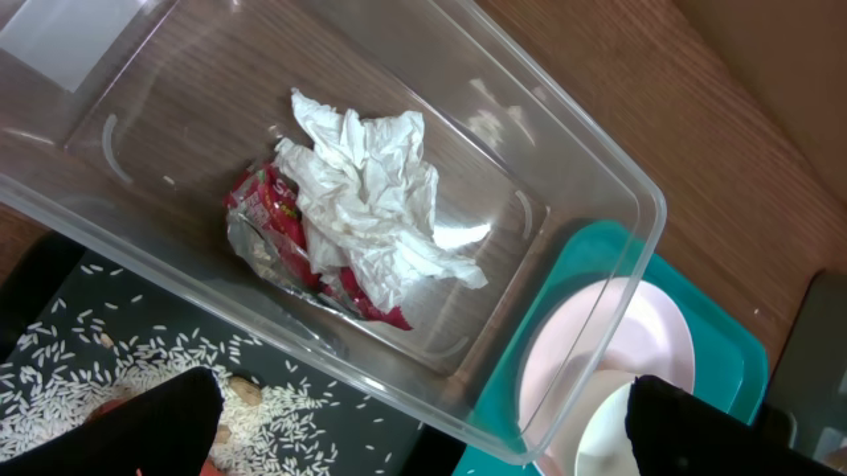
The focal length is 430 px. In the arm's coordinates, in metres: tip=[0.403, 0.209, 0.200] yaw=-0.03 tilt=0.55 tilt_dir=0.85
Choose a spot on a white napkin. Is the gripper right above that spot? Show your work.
White napkin: pixel (365, 180)
Going straight down, the gripper lands at: (315, 282)
Offset right in the picture: about 0.030 m
Offset up in the picture: about 0.063 m
Picture right, in the arm's axes = (cos(yaw), sin(yaw)) = (cos(-0.03), sin(-0.03)) = (1.000, -0.030)
Picture up, in the arm's axes = (-sin(yaw), cos(yaw)) = (0.030, 1.000)
Move = offset right * picture right + offset up * picture up = 0.030 * (1.000, -0.030) + 0.063 * (0.030, 1.000) = (0.032, 0.062) m
Target = tip + move = (0.403, 0.209) + (0.032, 0.062) = (0.435, 0.271) m
Distance to move = sqrt(0.032^2 + 0.062^2) = 0.070 m
Lined up (within 0.02 m)? 0.070 >= 0.02, so no
